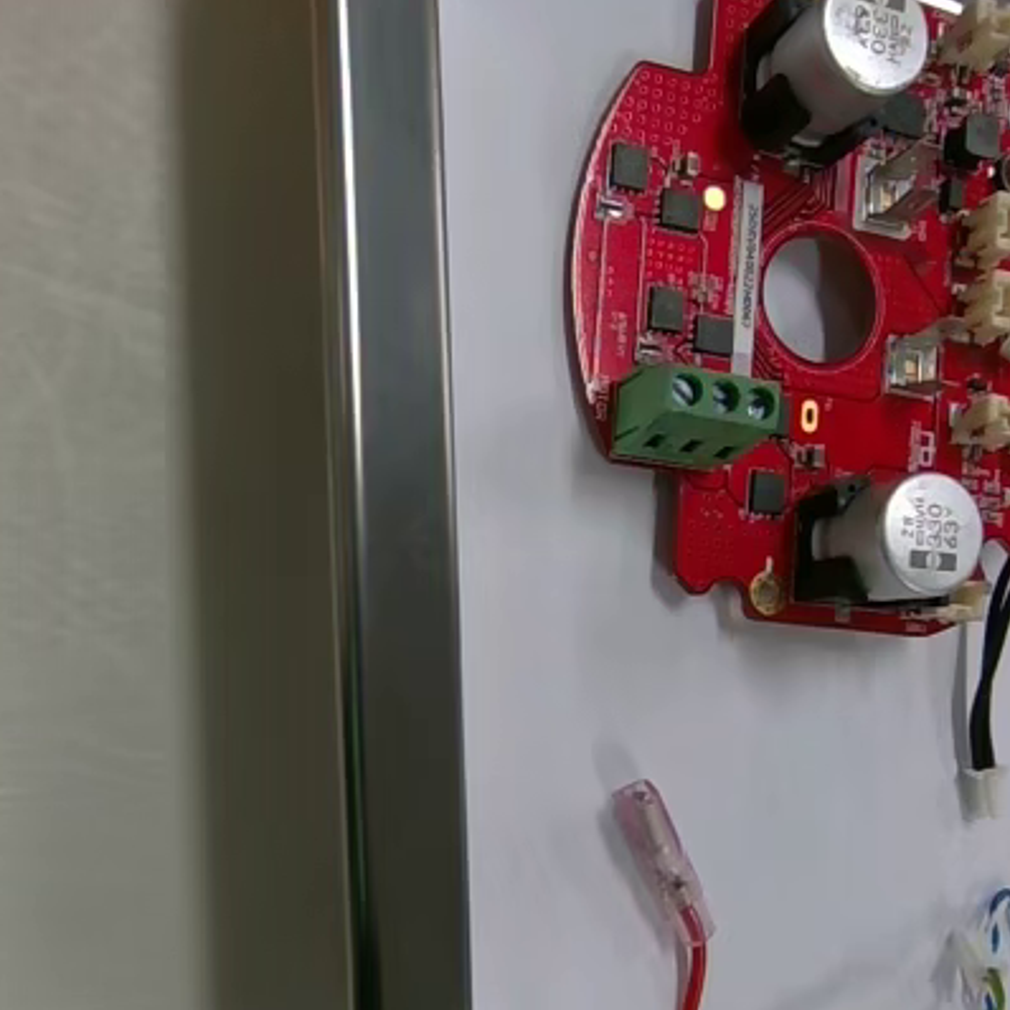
What is the distance between the camera and the red circuit board?
Answer: Maybe 167 millimetres.
Check the length of the green connector.
Answer: I'd guess 25 millimetres.
